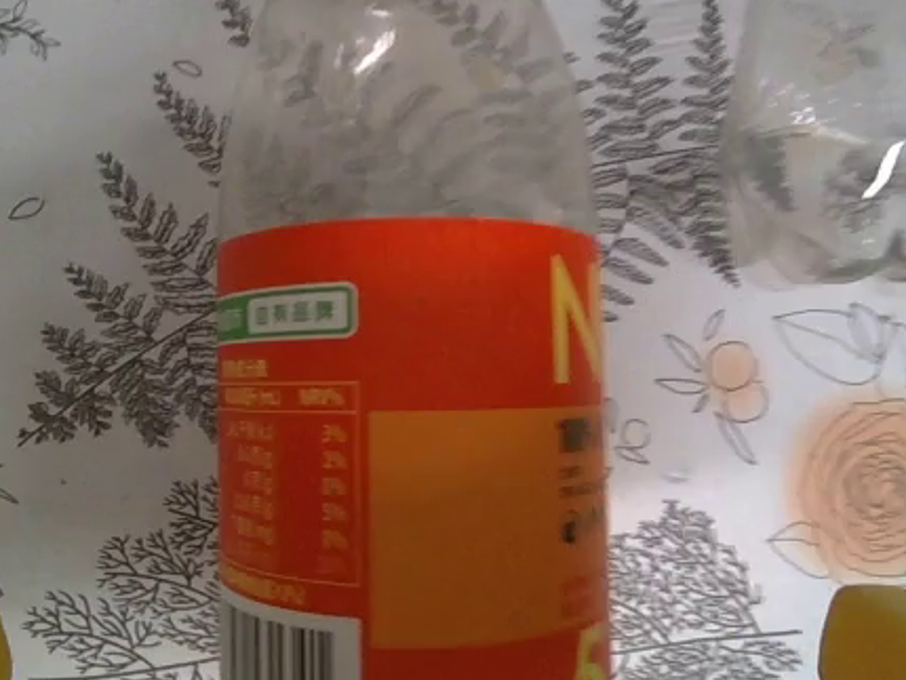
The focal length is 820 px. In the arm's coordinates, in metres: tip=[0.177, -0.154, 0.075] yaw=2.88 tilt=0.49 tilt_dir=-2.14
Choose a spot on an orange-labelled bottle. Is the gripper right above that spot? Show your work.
Orange-labelled bottle: at (411, 453)
Going straight down, the gripper lands at: (408, 618)
Gap right in the image ~ 0.001 m
Gap up in the image ~ 0.019 m
Image right, in the arm's axes = (cos(yaw), sin(yaw)) = (cos(2.88), sin(2.88)) = (-0.966, 0.259)
Image up, in the arm's axes = (-sin(yaw), cos(yaw)) = (-0.259, -0.966)
Move = gap right * image right + gap up * image up = 0.001 * (-0.966, 0.259) + 0.019 * (-0.259, -0.966) = (-0.006, -0.018) m
Target = tip + move = (0.177, -0.154) + (-0.006, -0.018) = (0.171, -0.172) m
Distance to move = sqrt((-0.006)**2 + (-0.018)**2) = 0.019 m
Lined up (within 0.02 m)? 0.019 < 0.02, so yes
